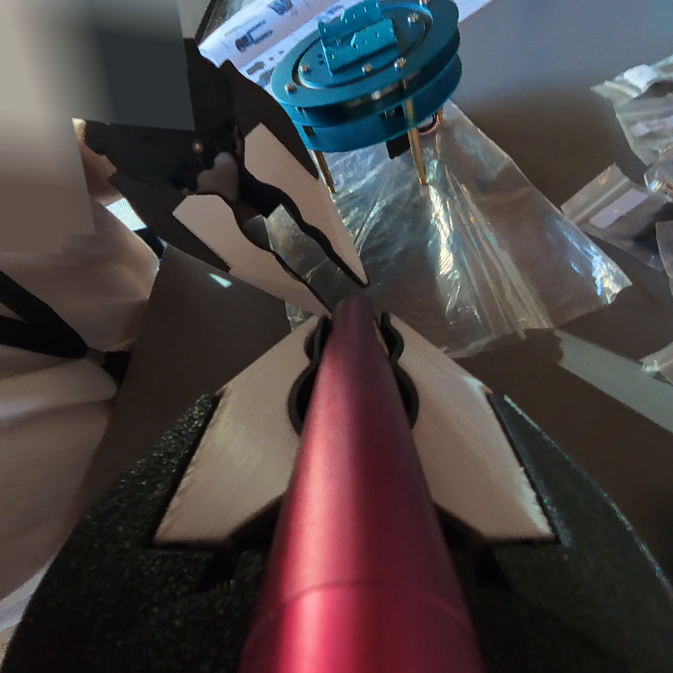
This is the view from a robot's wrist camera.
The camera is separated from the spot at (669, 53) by 10.0 inches.
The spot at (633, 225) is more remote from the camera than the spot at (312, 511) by 5.6 inches.
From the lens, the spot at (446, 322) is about 8.0 inches away.
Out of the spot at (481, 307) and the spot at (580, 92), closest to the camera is the spot at (481, 307).
